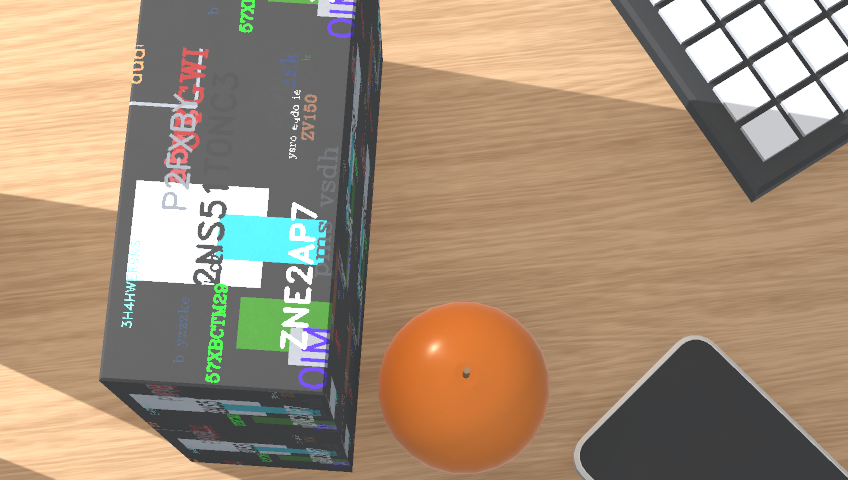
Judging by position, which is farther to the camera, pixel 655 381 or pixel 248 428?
pixel 655 381

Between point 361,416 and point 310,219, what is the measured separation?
198 millimetres

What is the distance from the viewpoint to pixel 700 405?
2.132 ft

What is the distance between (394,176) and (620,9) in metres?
0.113

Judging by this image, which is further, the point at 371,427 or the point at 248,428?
the point at 371,427

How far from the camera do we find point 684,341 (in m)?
0.656

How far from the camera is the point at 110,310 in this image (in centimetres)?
46.6

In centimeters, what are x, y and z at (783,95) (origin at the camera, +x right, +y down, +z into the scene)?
(14.1, -5.7, 67.3)

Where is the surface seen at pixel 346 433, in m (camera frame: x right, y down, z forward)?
(-0.027, 0.066, 0.588)

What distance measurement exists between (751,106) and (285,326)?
27.3 cm

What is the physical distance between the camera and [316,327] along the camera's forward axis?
0.465 meters

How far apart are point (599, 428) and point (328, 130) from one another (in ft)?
0.715

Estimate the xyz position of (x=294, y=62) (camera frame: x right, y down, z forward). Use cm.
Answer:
(-3.6, -5.0, 48.3)

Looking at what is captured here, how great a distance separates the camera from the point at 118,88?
0.688 metres

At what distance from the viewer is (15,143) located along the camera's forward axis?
68.2 cm

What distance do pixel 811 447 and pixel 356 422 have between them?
172 mm

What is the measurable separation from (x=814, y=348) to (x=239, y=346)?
28.3 cm

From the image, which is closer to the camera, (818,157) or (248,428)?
(248,428)

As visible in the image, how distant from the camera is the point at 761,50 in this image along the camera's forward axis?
677 millimetres

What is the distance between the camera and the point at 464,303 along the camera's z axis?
625 mm

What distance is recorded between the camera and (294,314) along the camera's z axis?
1.529ft
